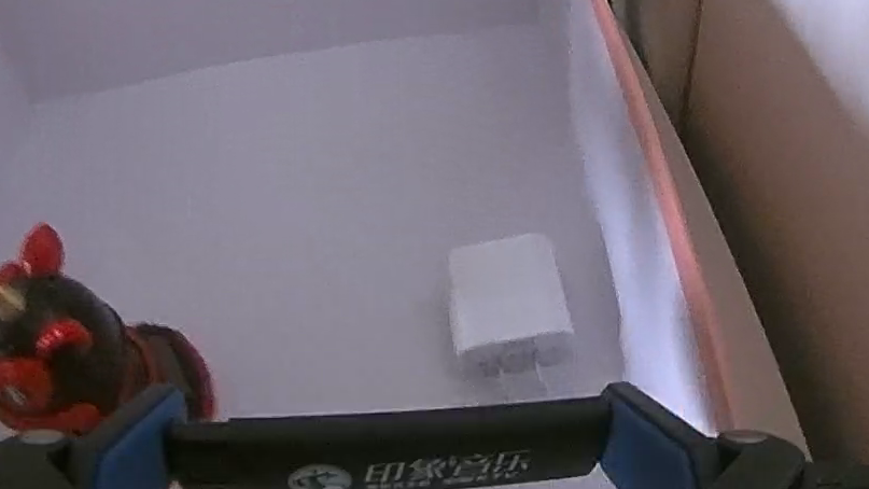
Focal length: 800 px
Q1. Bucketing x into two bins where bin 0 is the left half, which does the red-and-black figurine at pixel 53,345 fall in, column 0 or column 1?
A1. column 0

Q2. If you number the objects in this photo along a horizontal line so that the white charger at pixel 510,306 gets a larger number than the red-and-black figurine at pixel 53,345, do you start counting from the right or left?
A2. left

